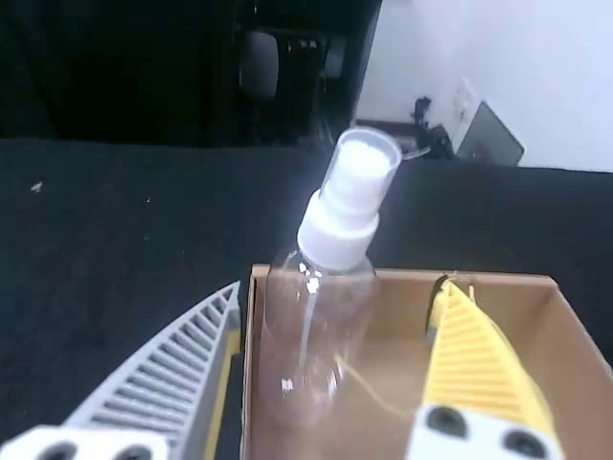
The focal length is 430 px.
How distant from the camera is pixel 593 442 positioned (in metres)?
0.190

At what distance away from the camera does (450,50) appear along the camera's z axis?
4.765ft

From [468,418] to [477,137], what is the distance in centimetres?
133.1

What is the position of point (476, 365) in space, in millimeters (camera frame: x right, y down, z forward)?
(39, 30, 95)

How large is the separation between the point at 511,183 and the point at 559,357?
0.208m

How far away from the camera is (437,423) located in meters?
0.077

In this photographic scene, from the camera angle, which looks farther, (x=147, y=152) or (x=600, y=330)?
(x=147, y=152)

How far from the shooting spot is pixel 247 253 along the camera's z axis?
0.296m

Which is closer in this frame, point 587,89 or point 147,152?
point 147,152

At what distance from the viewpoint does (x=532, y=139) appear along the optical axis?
1.038m

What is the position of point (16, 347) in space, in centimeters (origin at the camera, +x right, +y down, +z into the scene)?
(-14.7, 6.4, 23.0)

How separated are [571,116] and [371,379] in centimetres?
91.5

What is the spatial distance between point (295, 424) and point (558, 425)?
127mm

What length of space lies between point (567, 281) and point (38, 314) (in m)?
0.339

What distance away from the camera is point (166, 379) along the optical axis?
9.0cm

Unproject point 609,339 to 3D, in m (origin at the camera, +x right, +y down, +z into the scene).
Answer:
(0.195, 0.072, 0.271)

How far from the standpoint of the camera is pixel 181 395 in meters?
0.087

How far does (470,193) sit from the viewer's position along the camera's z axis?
1.208ft

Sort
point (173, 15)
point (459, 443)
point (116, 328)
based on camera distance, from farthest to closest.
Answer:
point (173, 15)
point (116, 328)
point (459, 443)

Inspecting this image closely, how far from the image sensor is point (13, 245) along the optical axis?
11.10 inches

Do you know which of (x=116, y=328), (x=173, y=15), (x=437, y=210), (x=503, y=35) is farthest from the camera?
(x=503, y=35)

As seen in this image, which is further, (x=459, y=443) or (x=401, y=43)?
(x=401, y=43)

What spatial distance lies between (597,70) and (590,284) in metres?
0.737
